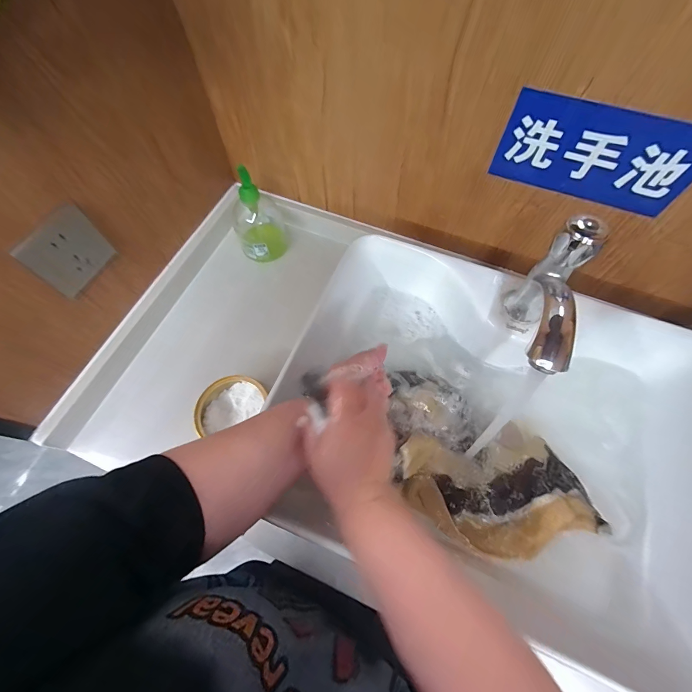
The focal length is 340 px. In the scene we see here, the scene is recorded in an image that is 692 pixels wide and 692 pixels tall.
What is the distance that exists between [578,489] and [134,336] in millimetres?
636

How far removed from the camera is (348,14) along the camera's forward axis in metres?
0.35

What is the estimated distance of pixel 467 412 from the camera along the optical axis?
43.3cm

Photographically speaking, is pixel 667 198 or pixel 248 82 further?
pixel 248 82

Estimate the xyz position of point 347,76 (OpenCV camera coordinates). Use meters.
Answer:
(0.002, -0.324, 0.404)

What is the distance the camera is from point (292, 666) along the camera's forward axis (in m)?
0.20

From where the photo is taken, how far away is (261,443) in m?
0.29

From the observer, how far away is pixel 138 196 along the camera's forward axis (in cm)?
47.3

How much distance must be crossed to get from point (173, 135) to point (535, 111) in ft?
1.57

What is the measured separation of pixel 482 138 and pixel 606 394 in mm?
358

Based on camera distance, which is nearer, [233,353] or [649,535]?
[649,535]

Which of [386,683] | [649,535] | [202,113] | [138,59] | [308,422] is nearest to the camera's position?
[386,683]

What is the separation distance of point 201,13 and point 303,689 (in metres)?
0.66

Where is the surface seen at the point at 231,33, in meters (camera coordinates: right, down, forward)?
(-0.142, -0.385, 0.415)

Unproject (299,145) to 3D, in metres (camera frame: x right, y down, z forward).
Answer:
(-0.072, -0.308, 0.516)

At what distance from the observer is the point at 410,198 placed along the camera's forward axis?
1.672ft

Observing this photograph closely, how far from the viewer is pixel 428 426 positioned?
1.401 ft

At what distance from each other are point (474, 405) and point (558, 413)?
0.12 m

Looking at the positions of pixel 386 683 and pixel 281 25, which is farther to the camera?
pixel 281 25

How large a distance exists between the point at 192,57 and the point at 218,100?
0.179 ft

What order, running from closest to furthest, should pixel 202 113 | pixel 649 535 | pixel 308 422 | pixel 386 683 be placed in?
pixel 386 683 < pixel 308 422 < pixel 649 535 < pixel 202 113

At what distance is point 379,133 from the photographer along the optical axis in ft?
1.47

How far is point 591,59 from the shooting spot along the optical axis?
30.5 centimetres
